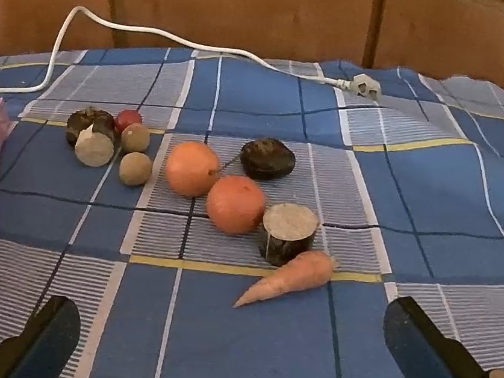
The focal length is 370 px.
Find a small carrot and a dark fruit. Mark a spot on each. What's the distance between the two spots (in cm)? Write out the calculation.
Small carrot: pixel (311, 269), depth: about 20.7 cm
Dark fruit: pixel (267, 158), depth: about 28.8 cm
Offset in the image plane: about 7.3 cm
Depth offset = 28.8 - 20.7 = 8.1 cm
Total distance = sqrt(offset in the image plane^2 + depth offset^2) = sqrt(7.3^2 + 8.1^2) = 10.9 cm
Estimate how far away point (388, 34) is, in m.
0.481
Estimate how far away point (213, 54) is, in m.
0.454
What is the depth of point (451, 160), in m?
0.303
